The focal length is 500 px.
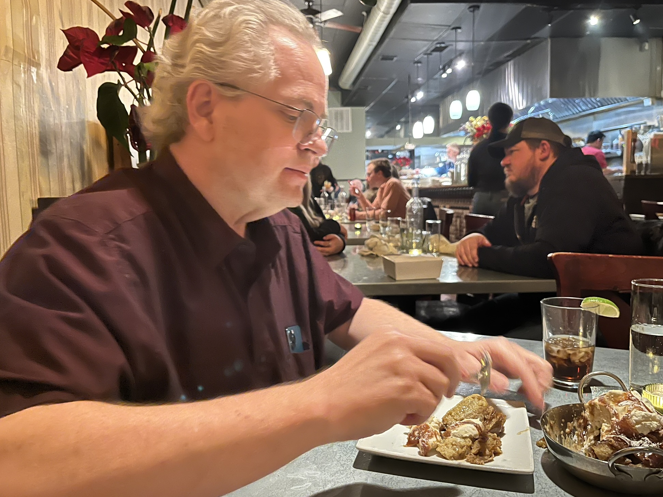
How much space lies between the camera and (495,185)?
163 inches

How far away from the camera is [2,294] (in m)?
0.52

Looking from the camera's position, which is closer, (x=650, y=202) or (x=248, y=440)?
(x=248, y=440)

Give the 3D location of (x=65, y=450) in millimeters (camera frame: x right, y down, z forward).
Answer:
(-238, 180, 443)

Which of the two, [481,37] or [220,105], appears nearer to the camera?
[220,105]

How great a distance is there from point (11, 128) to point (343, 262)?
155 centimetres

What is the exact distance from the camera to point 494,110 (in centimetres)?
399

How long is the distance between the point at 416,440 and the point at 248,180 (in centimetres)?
48

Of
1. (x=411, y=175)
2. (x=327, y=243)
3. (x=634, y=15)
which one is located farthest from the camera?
(x=411, y=175)

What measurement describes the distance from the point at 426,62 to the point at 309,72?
7727 mm

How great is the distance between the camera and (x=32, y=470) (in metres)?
0.44

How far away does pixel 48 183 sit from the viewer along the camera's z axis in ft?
4.74

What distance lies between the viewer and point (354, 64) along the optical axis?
741 centimetres

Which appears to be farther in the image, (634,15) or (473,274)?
(634,15)

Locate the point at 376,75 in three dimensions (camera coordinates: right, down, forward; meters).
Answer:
(0.79, -3.05, 8.74)

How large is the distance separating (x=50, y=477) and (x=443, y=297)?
4641 mm

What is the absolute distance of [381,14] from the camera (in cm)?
522

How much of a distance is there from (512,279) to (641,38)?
654 centimetres

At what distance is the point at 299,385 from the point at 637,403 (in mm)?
464

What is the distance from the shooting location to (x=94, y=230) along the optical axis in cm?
64

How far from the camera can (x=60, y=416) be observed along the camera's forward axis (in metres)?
0.47

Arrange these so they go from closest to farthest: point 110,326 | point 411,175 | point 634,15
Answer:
point 110,326, point 634,15, point 411,175

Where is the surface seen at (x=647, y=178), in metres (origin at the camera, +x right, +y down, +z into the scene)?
(2.41, -0.54, 3.78)
